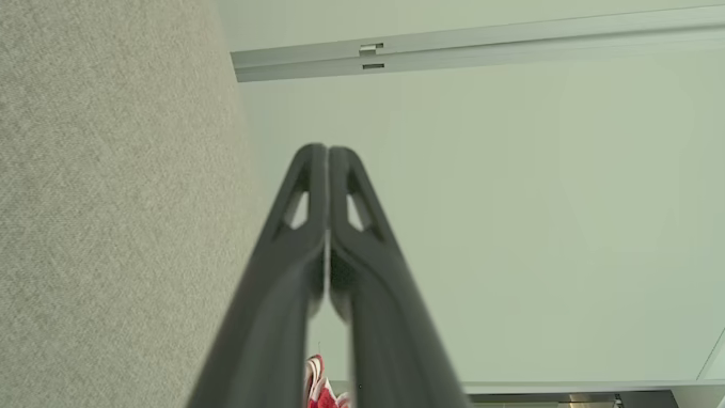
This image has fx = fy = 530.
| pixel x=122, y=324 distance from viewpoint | 24.8 centimetres |
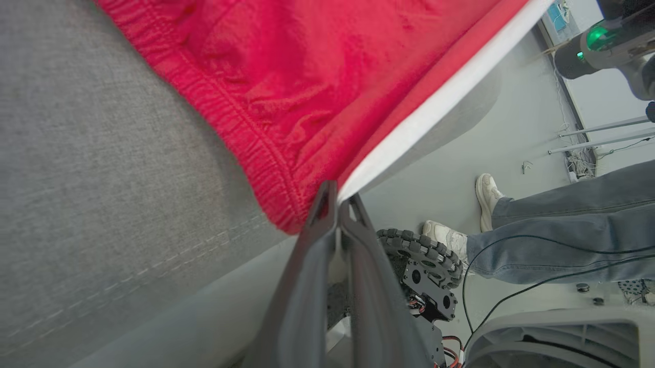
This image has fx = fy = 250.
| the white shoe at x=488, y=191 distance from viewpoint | 90.3 centimetres |
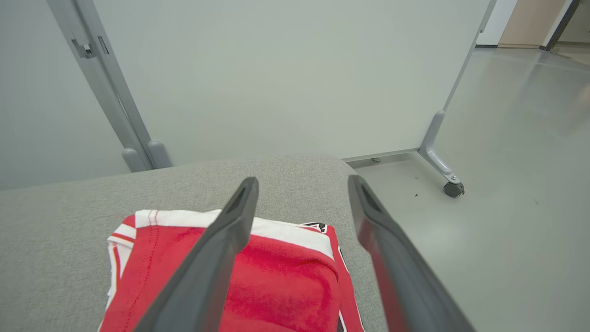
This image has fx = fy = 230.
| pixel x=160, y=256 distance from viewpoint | 16.7 centimetres |
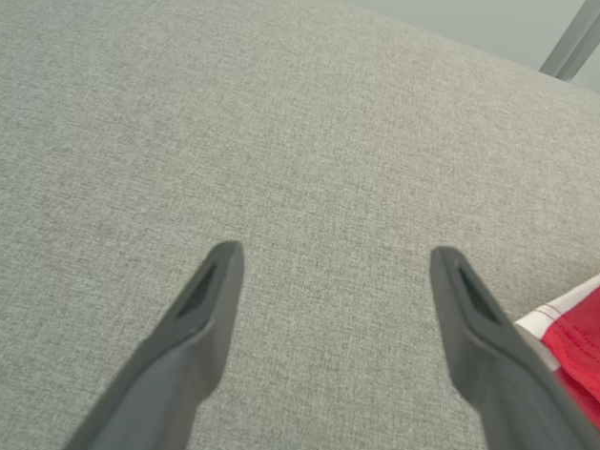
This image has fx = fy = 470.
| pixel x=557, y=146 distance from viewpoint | 32.5 centimetres |
